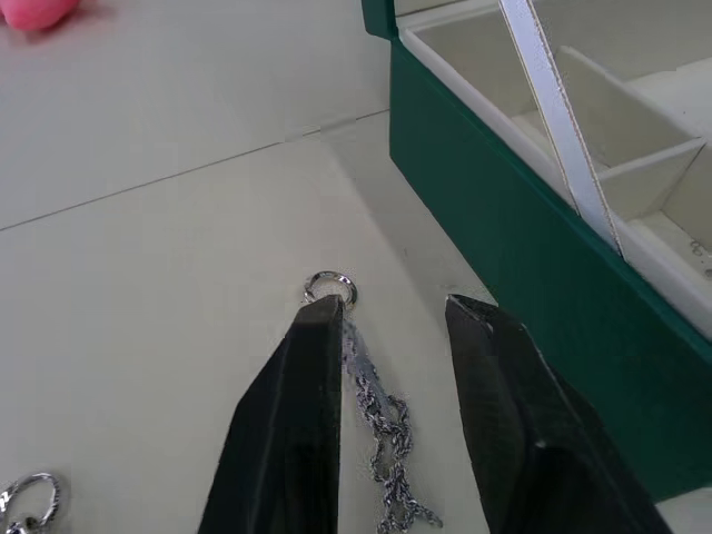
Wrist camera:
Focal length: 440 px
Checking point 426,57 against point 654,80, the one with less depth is point 426,57.
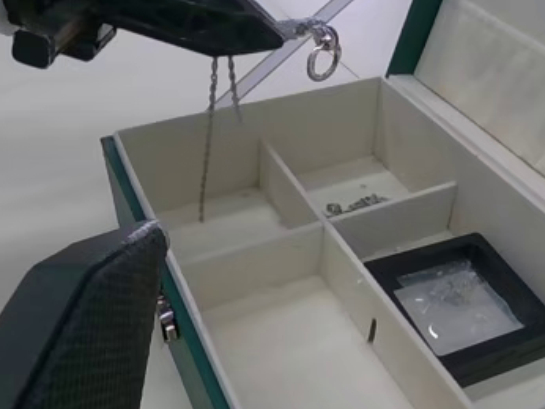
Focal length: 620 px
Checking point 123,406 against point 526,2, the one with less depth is point 123,406.
